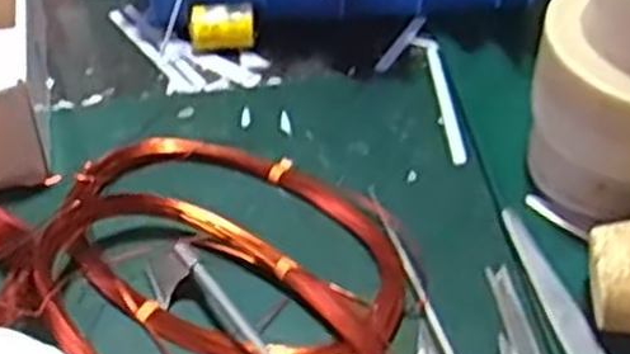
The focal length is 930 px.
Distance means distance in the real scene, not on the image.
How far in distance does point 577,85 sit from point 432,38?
19.4 cm

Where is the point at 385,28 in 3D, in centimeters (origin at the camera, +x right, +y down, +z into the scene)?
(5.1, -10.8, 69.9)

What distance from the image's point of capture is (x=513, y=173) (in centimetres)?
58.5

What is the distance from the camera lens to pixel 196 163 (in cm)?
58.0

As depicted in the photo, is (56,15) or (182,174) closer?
(182,174)

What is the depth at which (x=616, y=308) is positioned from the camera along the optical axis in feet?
1.568

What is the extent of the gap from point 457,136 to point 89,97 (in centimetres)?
25.2

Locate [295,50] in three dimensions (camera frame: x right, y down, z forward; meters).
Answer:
(-0.015, -0.092, 0.684)

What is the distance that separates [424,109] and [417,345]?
0.191 m

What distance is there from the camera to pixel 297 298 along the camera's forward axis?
0.513 metres

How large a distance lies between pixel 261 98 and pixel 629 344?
0.917 feet

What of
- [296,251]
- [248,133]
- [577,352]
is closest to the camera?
[577,352]

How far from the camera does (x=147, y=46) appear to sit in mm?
687

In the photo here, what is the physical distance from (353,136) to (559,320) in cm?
18.1

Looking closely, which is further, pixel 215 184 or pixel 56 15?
pixel 56 15

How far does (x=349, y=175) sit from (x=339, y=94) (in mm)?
78

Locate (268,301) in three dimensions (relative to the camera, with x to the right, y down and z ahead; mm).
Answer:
(-25, 69, 512)

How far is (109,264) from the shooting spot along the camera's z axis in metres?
0.527

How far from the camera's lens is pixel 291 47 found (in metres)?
0.685

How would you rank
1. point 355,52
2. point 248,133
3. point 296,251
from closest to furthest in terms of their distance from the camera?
point 296,251, point 248,133, point 355,52

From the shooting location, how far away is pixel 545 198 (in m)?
0.572

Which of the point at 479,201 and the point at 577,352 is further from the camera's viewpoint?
the point at 479,201

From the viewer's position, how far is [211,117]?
62.2cm
